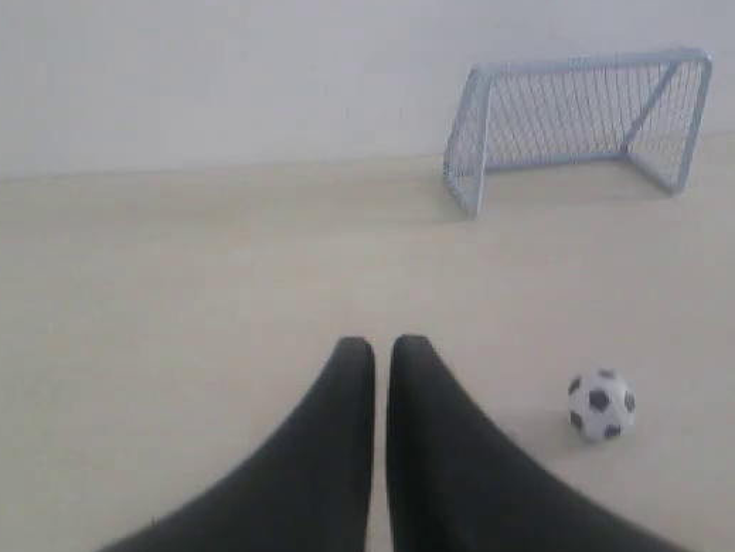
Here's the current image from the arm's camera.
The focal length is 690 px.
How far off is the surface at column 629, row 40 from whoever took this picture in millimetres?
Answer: 667
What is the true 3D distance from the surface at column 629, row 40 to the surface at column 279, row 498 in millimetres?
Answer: 701
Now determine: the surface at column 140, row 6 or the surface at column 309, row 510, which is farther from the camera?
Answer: surface at column 140, row 6
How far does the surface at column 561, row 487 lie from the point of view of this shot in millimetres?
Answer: 71
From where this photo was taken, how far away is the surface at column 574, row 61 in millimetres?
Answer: 539
